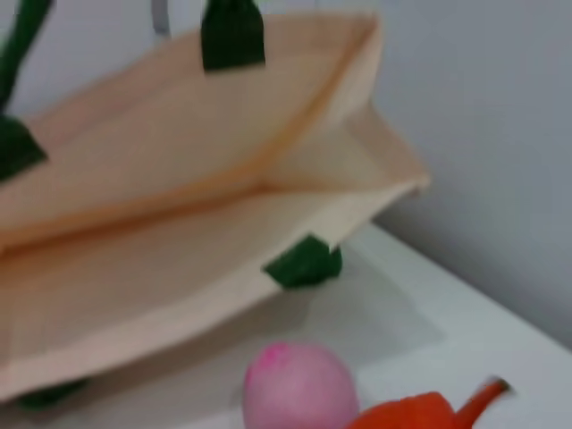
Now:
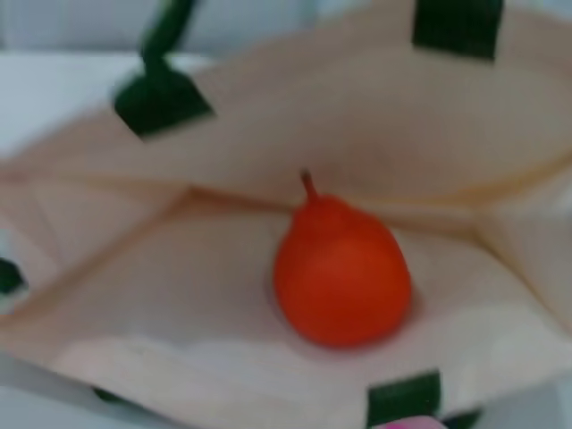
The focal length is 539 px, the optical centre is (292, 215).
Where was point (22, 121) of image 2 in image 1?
out of view
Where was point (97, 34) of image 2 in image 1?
out of view
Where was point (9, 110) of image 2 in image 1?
out of view
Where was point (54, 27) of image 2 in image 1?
out of view
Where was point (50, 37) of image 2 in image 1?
out of view
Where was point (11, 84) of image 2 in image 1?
out of view
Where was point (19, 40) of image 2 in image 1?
out of view
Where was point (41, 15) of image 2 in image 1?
out of view
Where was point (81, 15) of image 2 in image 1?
out of view
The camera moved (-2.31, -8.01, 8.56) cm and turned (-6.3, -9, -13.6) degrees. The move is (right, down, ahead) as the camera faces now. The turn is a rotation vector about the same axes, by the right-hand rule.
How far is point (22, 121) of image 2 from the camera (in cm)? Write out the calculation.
In image 1: out of view, so can't triangulate
Depth ~ 53.5 cm
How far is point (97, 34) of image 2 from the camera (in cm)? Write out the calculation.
In image 1: out of view, so can't triangulate
Depth ~ 67.6 cm
